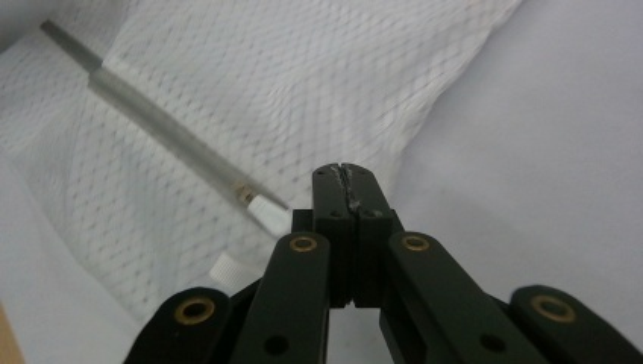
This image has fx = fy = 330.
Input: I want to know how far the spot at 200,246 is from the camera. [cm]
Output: 15.1
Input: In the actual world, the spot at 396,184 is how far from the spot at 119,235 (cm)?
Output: 14.4
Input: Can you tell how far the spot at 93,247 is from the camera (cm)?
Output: 17.3
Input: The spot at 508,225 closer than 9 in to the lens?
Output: yes
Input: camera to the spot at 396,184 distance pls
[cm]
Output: 14.7
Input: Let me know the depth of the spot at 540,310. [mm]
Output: 56
